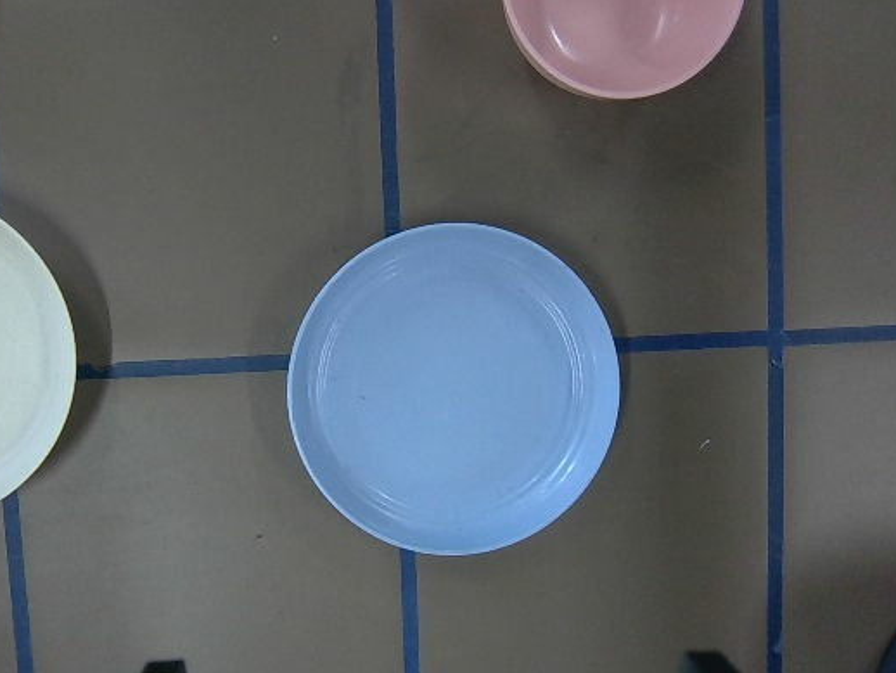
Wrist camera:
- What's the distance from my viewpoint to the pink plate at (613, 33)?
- 48 centimeters
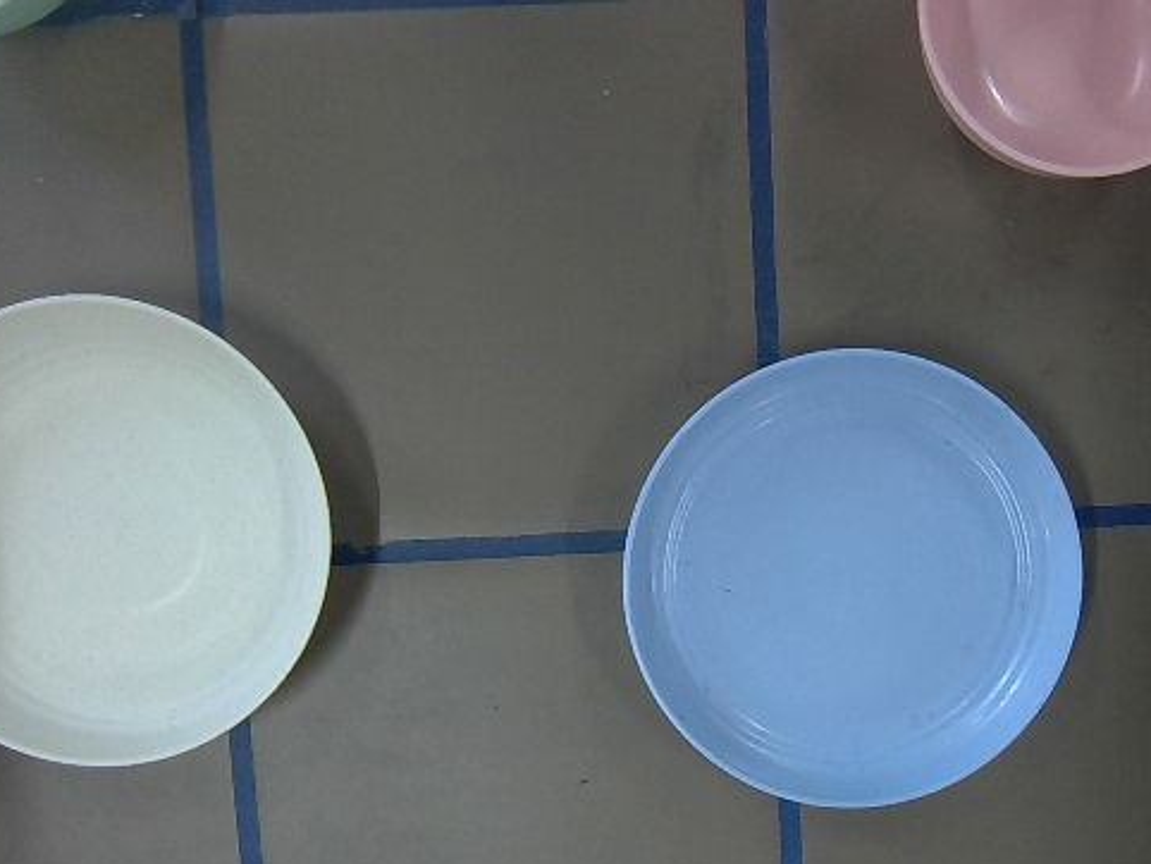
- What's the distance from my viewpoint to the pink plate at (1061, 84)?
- 48 centimeters
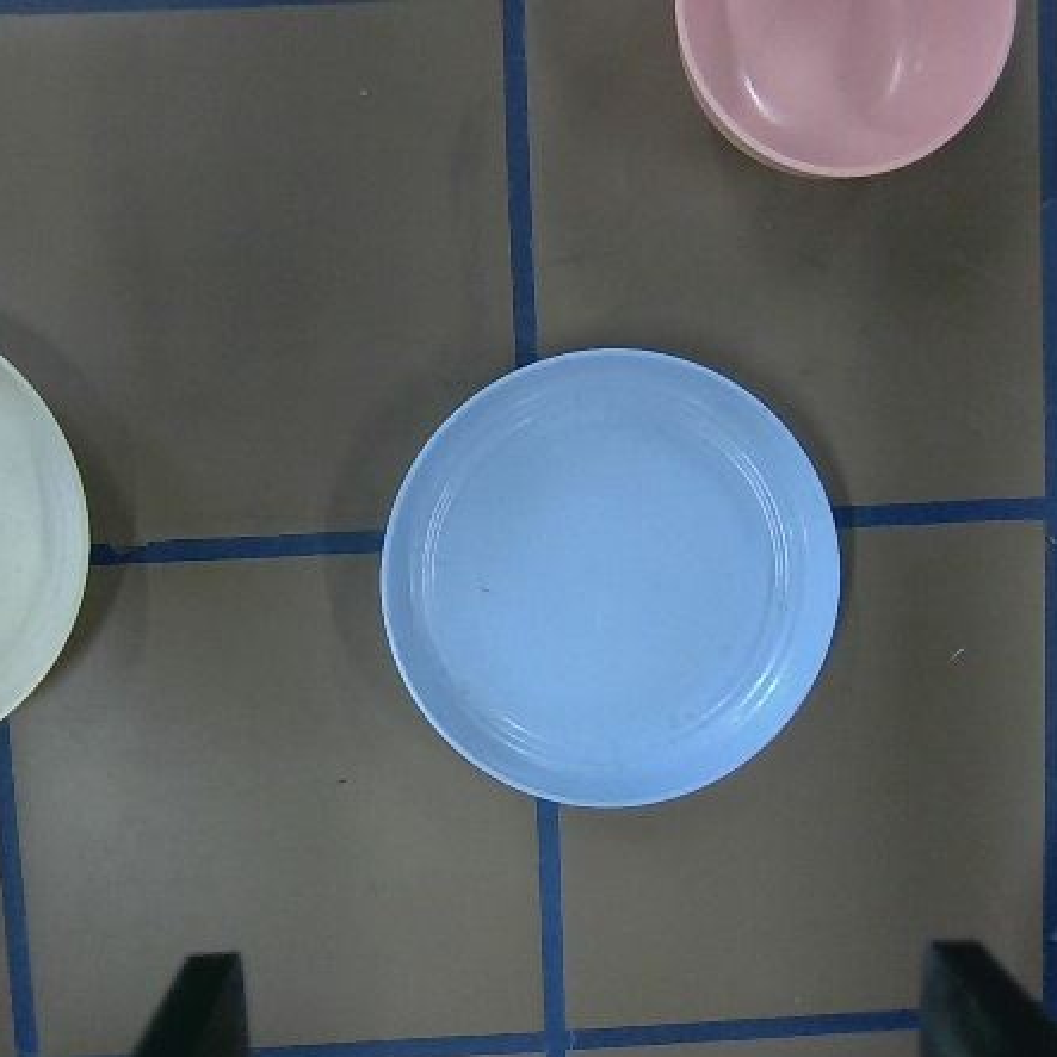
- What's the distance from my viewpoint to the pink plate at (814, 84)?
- 48 centimeters
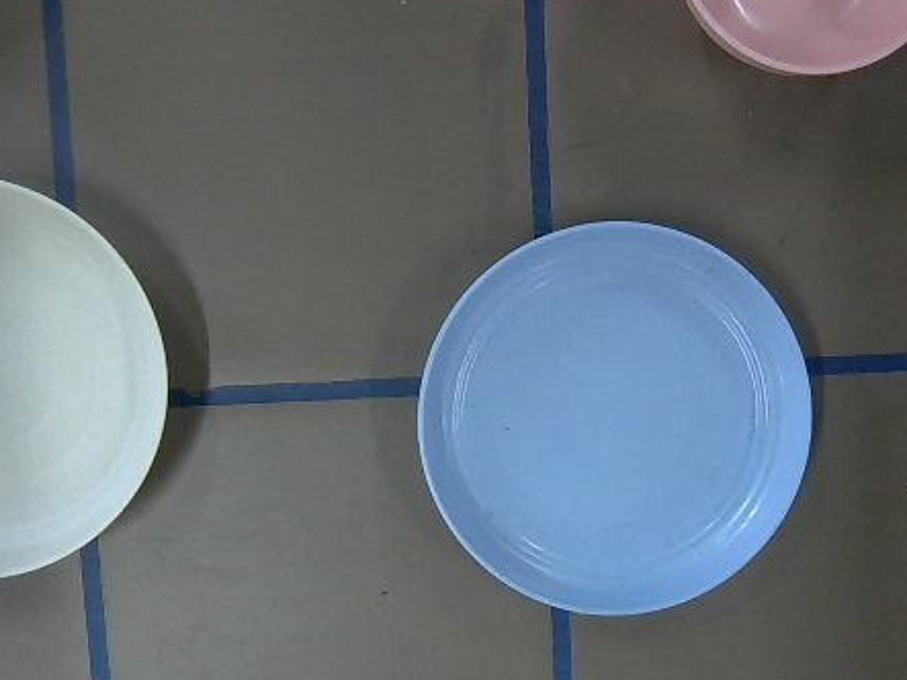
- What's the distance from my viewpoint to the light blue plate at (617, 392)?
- 50 centimeters
